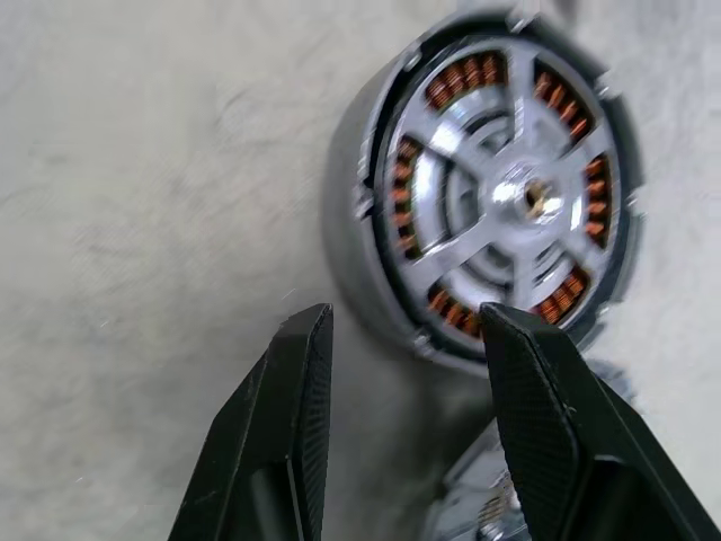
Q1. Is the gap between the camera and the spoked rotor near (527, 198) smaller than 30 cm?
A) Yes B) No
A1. A)

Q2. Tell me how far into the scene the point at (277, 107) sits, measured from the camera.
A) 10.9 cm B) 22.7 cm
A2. A)

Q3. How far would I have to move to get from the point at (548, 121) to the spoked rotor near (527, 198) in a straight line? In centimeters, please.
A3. 2.5 cm

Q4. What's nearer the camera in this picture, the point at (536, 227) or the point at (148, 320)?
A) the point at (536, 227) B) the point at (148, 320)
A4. B)

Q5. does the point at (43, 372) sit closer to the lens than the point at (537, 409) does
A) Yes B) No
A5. B)

